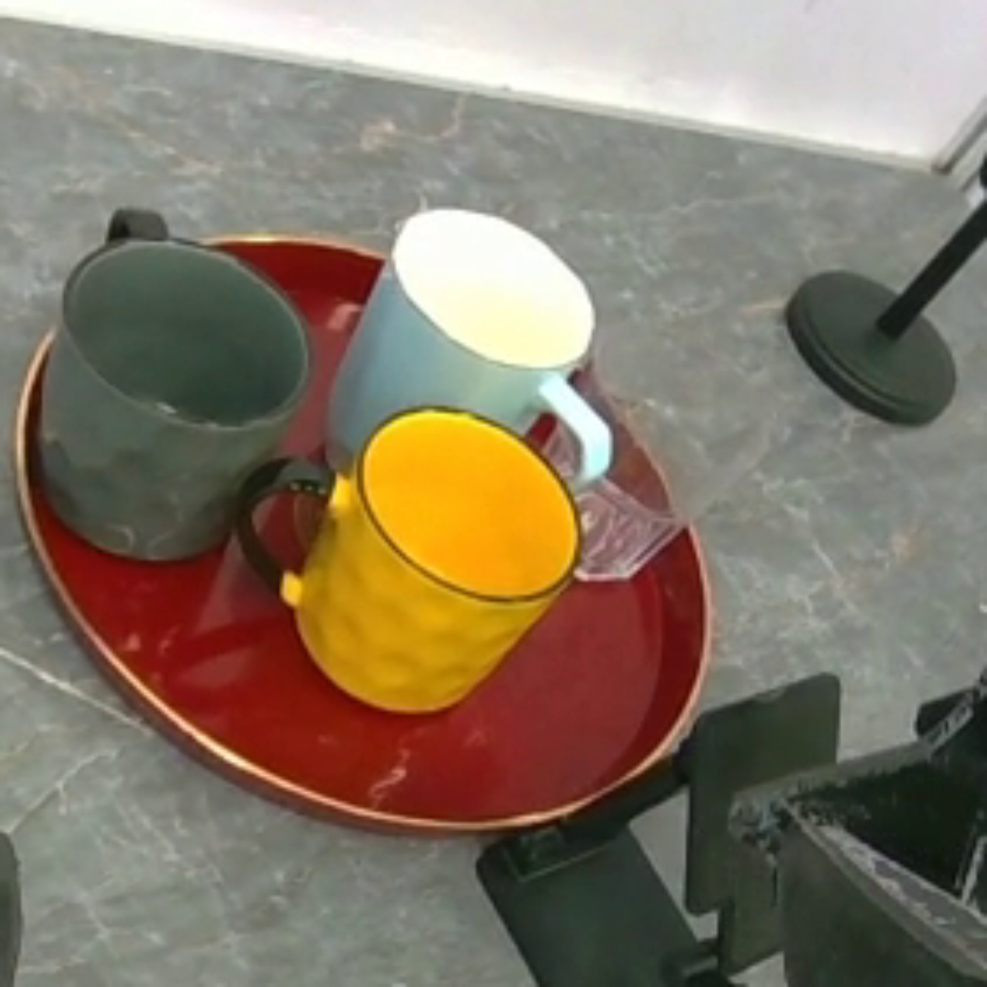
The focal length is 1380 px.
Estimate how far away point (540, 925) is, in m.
0.507
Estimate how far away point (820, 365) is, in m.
0.784
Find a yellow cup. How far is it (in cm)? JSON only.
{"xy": [442, 554], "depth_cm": 48.7}
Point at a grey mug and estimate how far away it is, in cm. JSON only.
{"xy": [176, 348], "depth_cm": 52.3}
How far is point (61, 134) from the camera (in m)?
0.647
